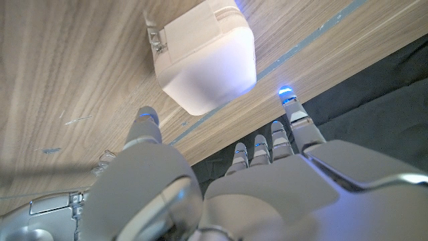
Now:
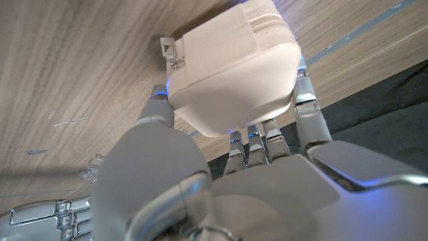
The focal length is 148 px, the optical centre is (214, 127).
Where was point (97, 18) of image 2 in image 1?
[94, 18]
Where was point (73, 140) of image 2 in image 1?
[83, 137]
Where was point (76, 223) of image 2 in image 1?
hidden
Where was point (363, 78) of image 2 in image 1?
[363, 57]
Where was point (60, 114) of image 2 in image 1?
[69, 113]
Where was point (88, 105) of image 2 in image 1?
[94, 102]
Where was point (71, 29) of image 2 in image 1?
[72, 30]
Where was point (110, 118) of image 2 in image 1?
[114, 113]
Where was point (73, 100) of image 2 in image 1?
[79, 98]
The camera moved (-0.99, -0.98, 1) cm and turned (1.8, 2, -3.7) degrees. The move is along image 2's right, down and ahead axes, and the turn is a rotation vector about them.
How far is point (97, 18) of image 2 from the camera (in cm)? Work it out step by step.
Match in image 1: (94, 18)
Lens distortion: small, but non-square pixels can throw off triangulation
Depth by eye ≈ 11.0 cm
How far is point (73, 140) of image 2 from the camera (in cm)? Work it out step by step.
Match in image 1: (83, 137)
Lens distortion: small
With the camera's turn undone = (83, 137) rotated by (-1.8, -2, 3.7) degrees = (73, 133)
Parallax in y = 133 - 140 = -7 px, too small to triangulate
Depth by eye ≈ 23.2 cm
